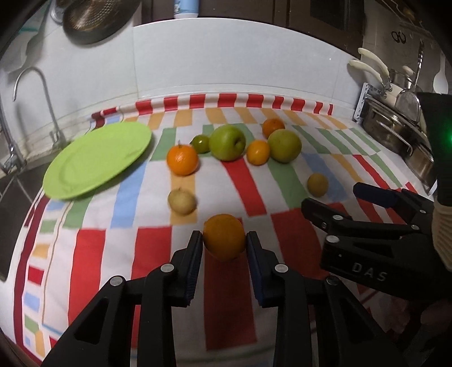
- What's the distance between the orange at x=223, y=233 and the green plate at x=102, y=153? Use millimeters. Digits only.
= 270
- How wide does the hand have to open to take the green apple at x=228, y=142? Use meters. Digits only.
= 0.049
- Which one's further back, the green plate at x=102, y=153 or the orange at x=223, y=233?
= green plate
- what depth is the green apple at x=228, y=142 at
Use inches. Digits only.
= 8.3
